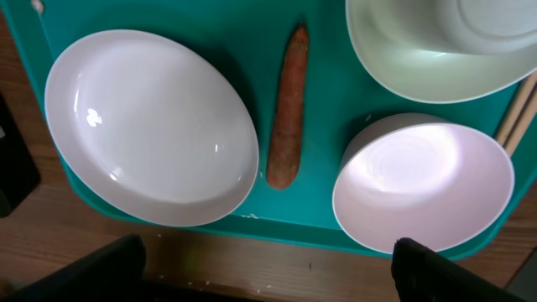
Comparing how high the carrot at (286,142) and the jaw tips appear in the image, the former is higher.
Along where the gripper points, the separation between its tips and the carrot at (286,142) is 12.3 cm.
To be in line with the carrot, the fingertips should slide 1.4 cm right.
